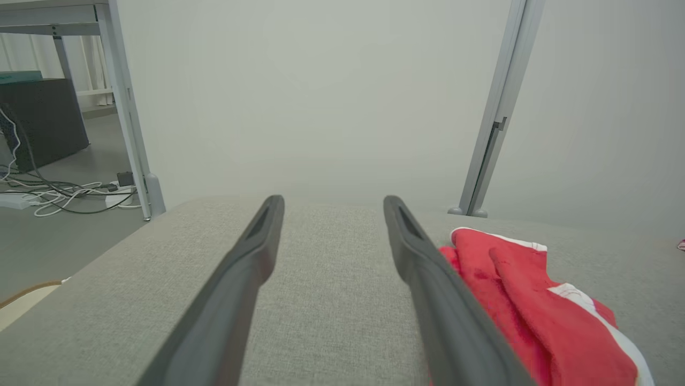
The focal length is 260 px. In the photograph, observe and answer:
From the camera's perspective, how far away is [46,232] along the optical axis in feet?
3.39

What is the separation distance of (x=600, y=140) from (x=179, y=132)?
115.9 cm

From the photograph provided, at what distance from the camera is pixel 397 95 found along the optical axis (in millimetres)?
663

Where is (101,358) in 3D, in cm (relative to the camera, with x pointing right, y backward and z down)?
(-19.8, -20.4, 14.4)

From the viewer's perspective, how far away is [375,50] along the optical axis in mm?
630

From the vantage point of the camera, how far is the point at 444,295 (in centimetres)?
6.3

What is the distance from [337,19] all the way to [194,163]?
0.60 m

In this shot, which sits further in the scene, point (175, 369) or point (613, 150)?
point (613, 150)

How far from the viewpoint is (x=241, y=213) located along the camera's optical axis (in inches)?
17.10

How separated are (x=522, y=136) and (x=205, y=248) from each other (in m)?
0.74

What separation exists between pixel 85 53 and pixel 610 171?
424.0 centimetres

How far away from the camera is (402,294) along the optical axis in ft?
0.90

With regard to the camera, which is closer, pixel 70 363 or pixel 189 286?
pixel 70 363

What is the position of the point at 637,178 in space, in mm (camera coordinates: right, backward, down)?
(781, -657, -14)

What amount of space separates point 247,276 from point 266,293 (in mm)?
228

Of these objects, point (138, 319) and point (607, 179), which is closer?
point (138, 319)

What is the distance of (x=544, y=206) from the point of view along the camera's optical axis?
2.383 feet

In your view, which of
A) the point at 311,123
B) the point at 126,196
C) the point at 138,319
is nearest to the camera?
the point at 138,319

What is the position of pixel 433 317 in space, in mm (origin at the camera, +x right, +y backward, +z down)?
(21, -61, 31)

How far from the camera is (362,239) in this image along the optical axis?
36.6 centimetres

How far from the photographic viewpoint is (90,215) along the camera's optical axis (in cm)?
114.6

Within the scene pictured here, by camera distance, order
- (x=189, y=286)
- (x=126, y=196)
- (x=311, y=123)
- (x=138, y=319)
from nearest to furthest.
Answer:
(x=138, y=319), (x=189, y=286), (x=311, y=123), (x=126, y=196)

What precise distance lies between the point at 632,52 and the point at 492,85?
30.8 centimetres
